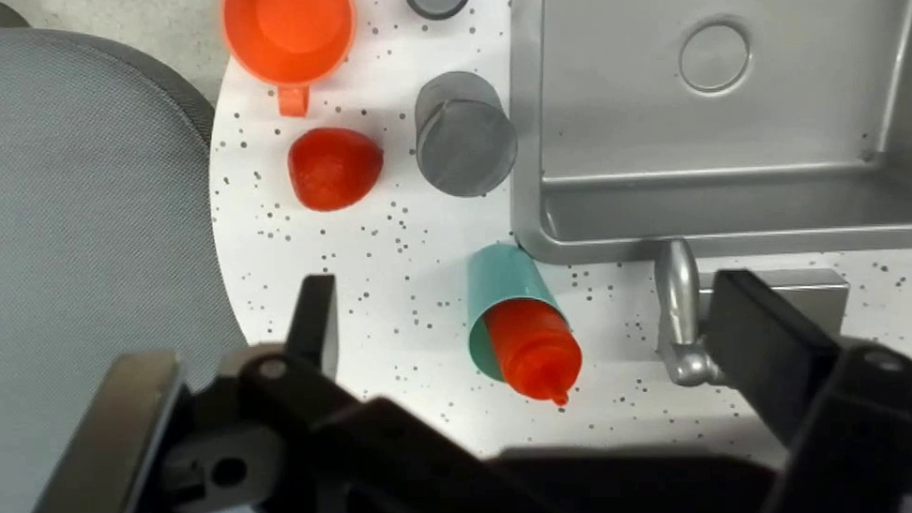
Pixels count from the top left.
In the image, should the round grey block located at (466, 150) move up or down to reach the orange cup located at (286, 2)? up
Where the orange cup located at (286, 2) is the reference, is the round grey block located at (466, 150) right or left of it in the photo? right
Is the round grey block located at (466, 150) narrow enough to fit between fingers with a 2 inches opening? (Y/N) Y.
